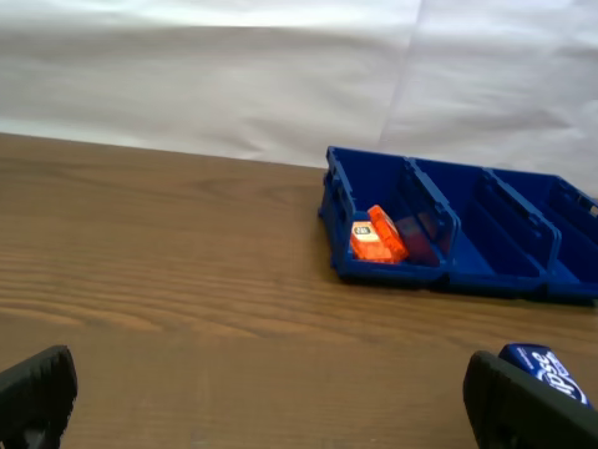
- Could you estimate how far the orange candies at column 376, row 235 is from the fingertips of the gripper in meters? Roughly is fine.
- Approximately 0.34 m
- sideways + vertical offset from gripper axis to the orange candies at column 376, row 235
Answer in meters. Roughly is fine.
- 0.10 m right, 0.12 m down
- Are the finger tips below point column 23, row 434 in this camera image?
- No
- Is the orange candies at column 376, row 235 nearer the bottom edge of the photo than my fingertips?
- No
